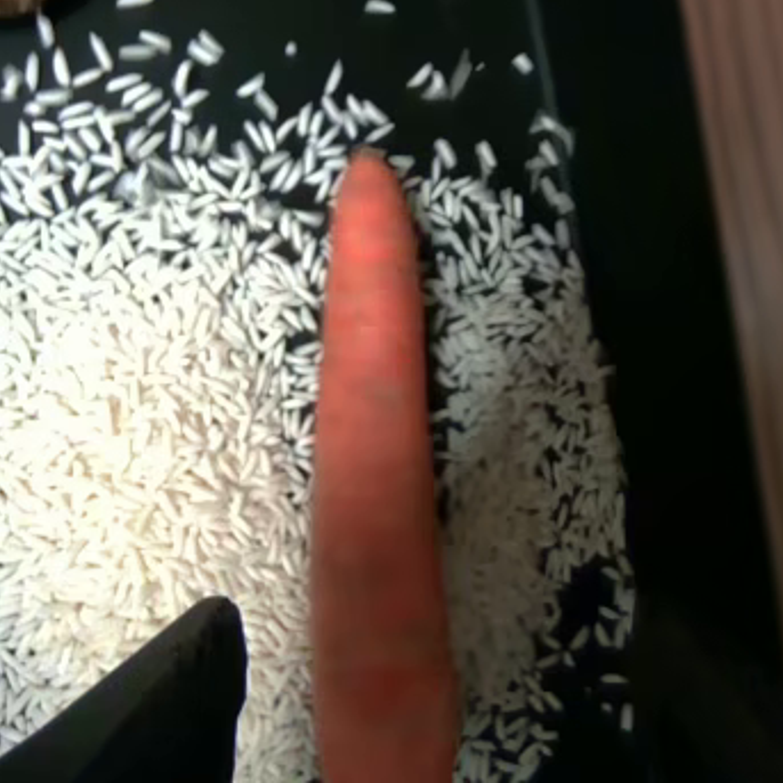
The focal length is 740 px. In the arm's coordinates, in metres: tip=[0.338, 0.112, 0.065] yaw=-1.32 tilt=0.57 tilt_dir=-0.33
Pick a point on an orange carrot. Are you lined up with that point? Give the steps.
Orange carrot: at (384, 690)
Spot straight below the gripper: (346, 552)
Gap right in the picture ≈ 0.006 m
Gap up in the picture ≈ -0.025 m
Picture right, in the arm's axes = (cos(yaw), sin(yaw)) = (cos(-1.32), sin(-1.32)) = (0.248, -0.969)
Picture up, in the arm's axes = (-sin(yaw), cos(yaw)) = (0.969, 0.248)
Move = gap right * picture right + gap up * picture up = 0.006 * (0.248, -0.969) + (-0.025) * (0.969, 0.248) = (-0.023, -0.012) m
New position = tip + move = (0.338, 0.112) + (-0.023, -0.012) = (0.315, 0.100) m
Distance to move = sqrt((-0.023)^2 + (-0.012)^2) = 0.026 m
Lined up (within 0.02 m)? 0.026 >= 0.02, so no
